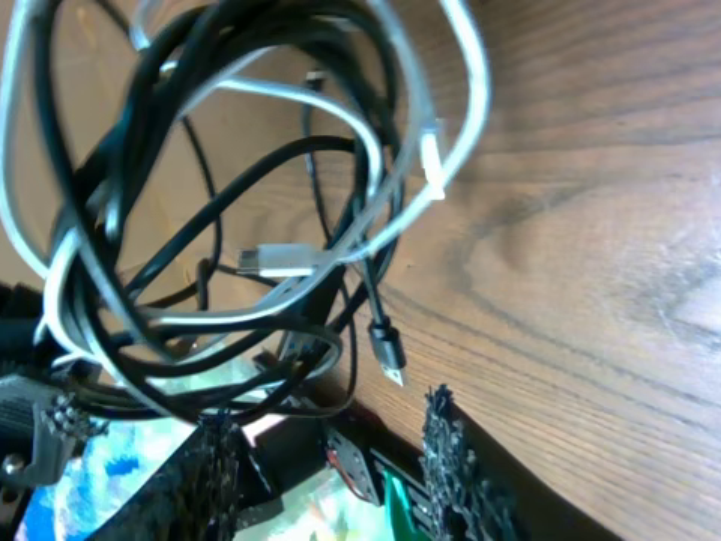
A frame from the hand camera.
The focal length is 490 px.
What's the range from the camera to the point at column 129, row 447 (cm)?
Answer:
93.5 centimetres
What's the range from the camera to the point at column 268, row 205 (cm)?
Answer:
43.1 centimetres
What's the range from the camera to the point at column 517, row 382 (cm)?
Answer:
25.0 centimetres
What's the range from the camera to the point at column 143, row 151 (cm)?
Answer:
9.4 centimetres
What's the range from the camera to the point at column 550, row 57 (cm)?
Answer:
16.5 centimetres
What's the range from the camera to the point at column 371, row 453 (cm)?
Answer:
40.7 centimetres
